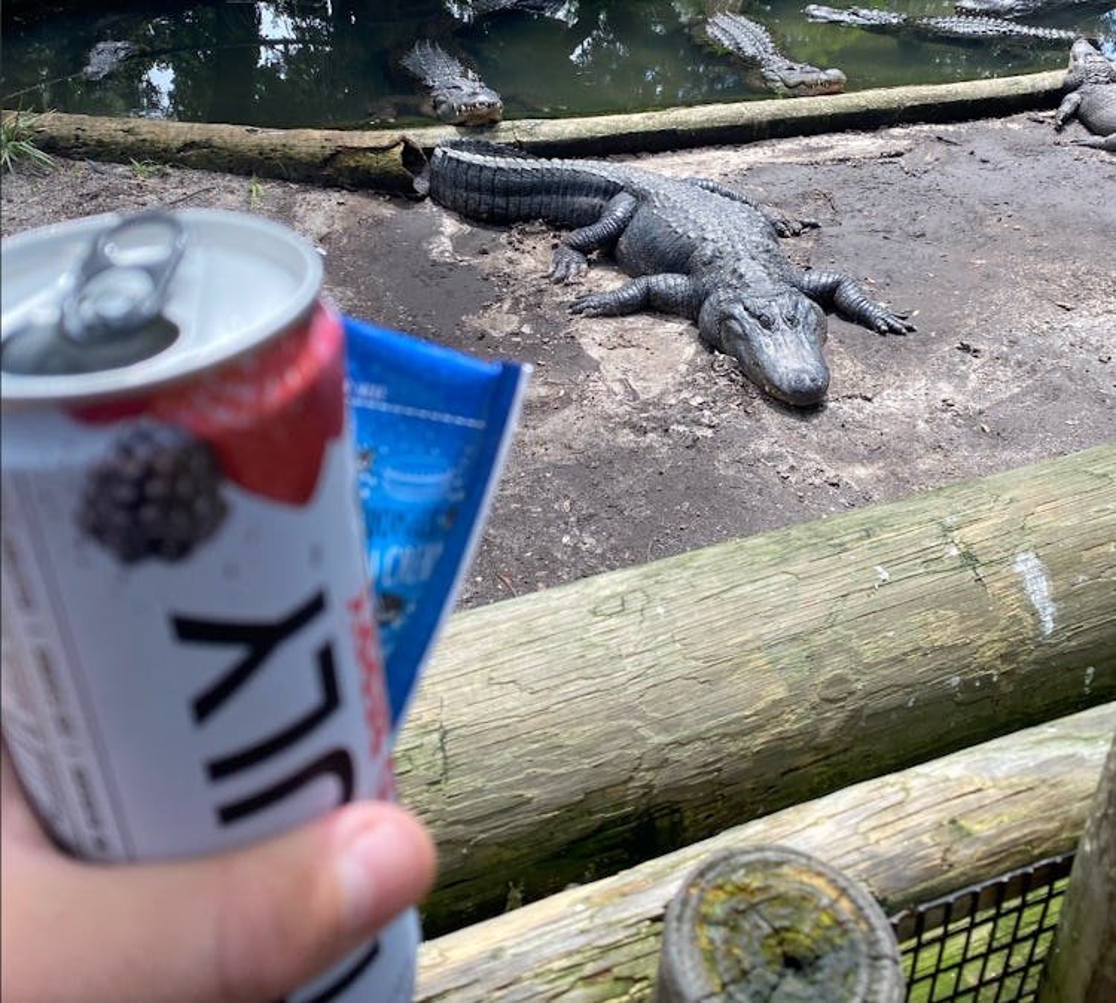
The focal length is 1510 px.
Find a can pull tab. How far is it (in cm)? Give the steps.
Pixel: (124, 277)
Opposite edges: (73, 340), (173, 216)
Apparent size = √((173 - 73)² + (340 - 216)²) = 159 px
Actual size ≈ 2.6 cm
Distance = focal length × actual size / apparent size = 1510 × 2.6 / 159 = 24.7 cm
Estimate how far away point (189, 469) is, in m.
0.23
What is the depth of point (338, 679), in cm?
25.8
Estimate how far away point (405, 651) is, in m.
0.29
